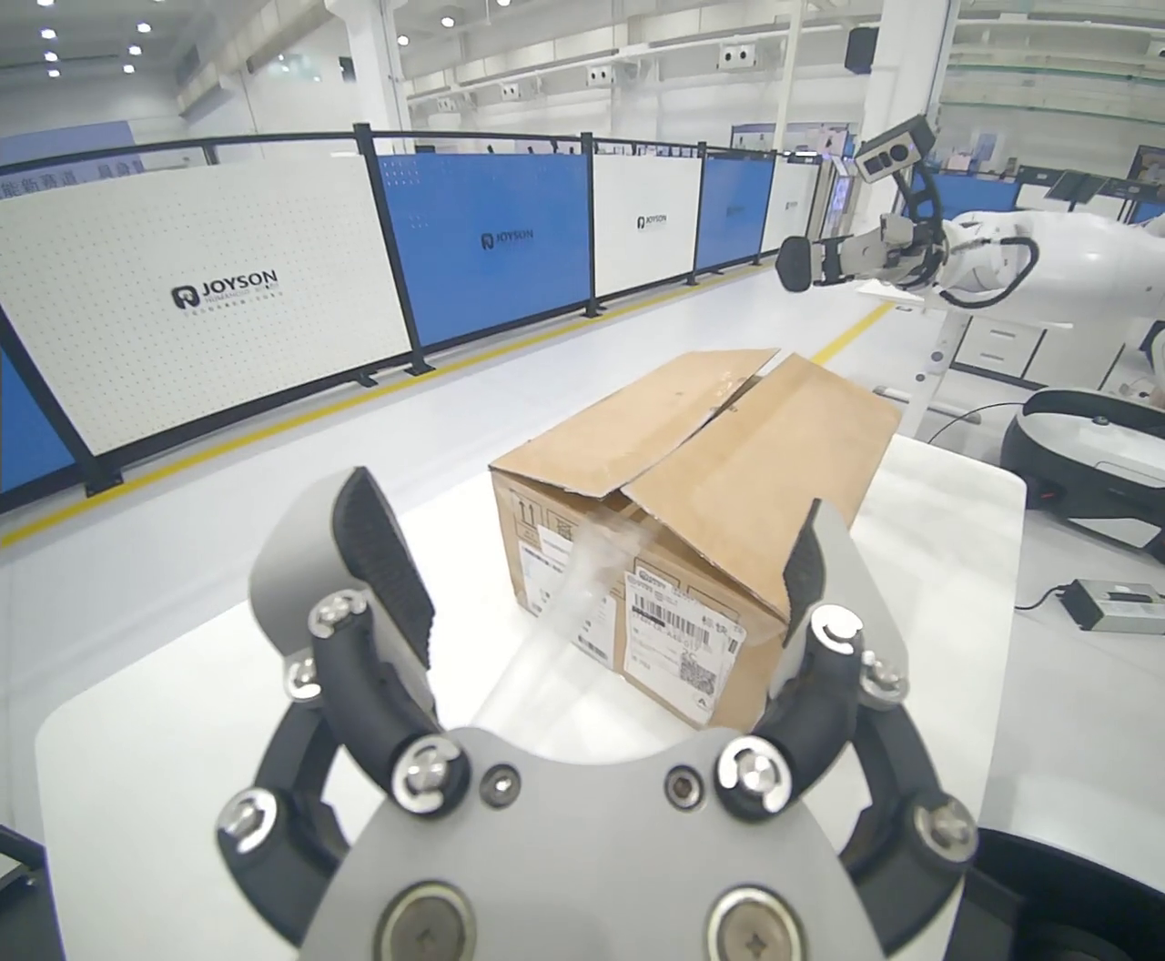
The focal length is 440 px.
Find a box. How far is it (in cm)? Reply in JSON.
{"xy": [717, 455], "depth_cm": 29.9}
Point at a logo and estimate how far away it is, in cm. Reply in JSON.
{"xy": [260, 285], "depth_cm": 181.4}
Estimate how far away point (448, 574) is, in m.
0.46
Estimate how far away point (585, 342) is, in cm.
291.4
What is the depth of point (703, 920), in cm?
4.4
